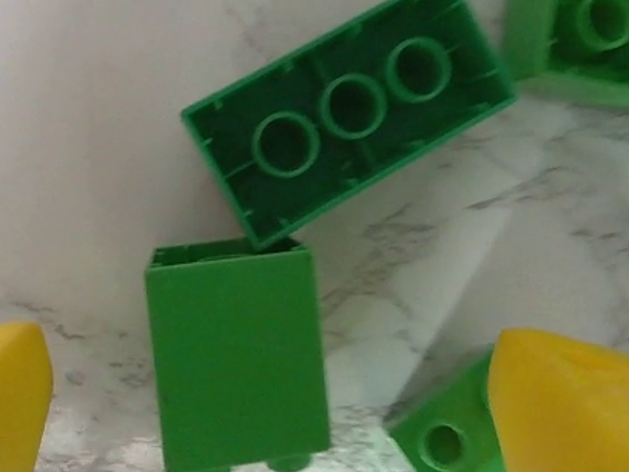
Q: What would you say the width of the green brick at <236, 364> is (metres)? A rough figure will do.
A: About 0.03 m
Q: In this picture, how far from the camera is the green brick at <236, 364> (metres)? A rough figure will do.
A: About 0.11 m
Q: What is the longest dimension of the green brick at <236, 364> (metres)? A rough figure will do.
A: About 0.05 m
